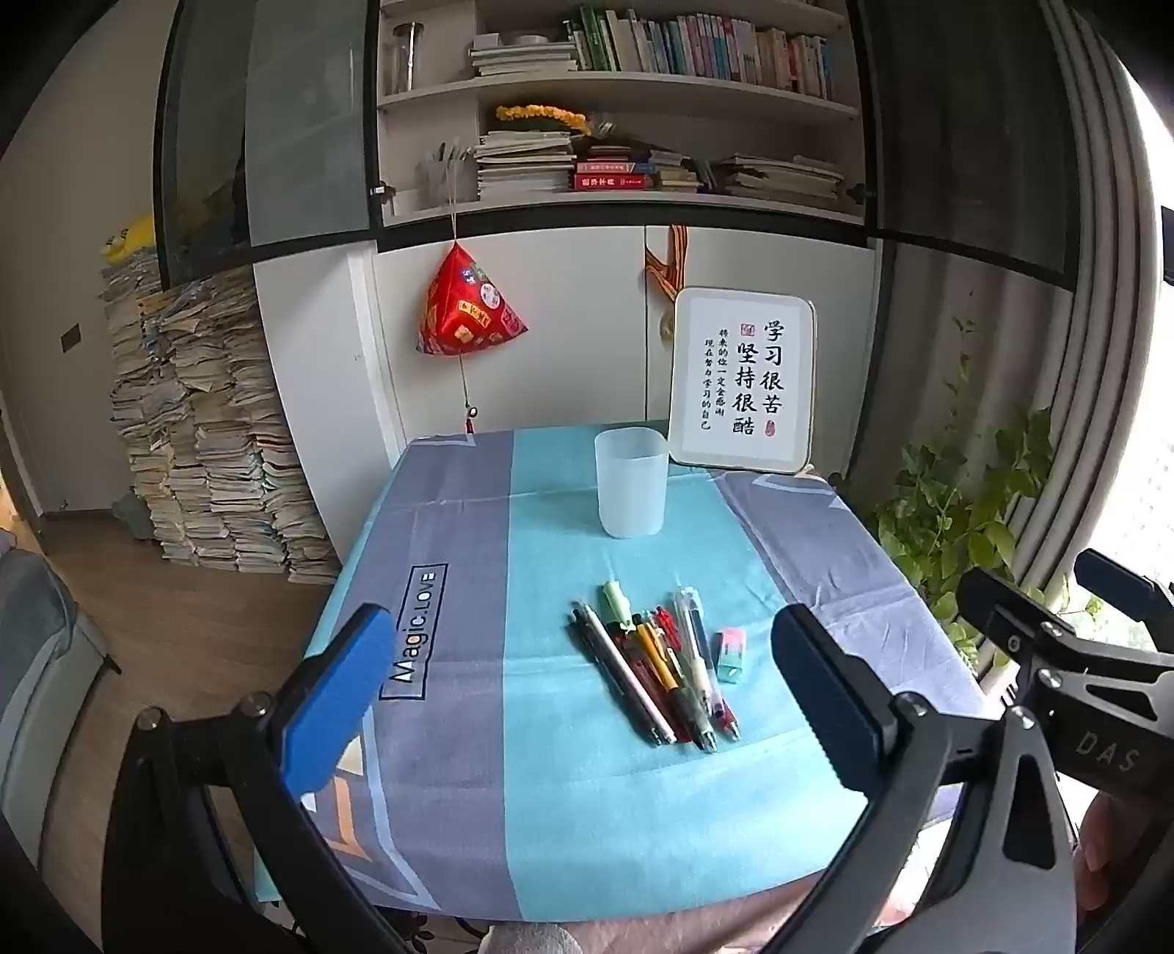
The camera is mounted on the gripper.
To crop this photo so the red hanging ornament at (470,302) stays in but the framed calligraphy sign at (742,377) is cut off, which side should I trim from, right or left?
Answer: Right
If claim one is that the upright frosted plastic cup at (634,483) is narrower than the framed calligraphy sign at (742,377) and claim two is that the upright frosted plastic cup at (634,483) is wider than the framed calligraphy sign at (742,377), which is accurate, claim one or claim two?
Answer: Claim one
With y measured upward from the image's bottom edge, which of the upright frosted plastic cup at (634,483) or the red hanging ornament at (470,302) comes first when sorting by y ascending?
Answer: The upright frosted plastic cup
If a slot were cut just big enough for the upright frosted plastic cup at (634,483) to pass through lying flat, could the framed calligraphy sign at (742,377) also pass through it?
Answer: No
Making a two-panel strip of the red hanging ornament at (470,302) and the framed calligraphy sign at (742,377) arranged as they are in the photo, which panel goes on the right, the red hanging ornament at (470,302) or the framed calligraphy sign at (742,377)?
Answer: The framed calligraphy sign
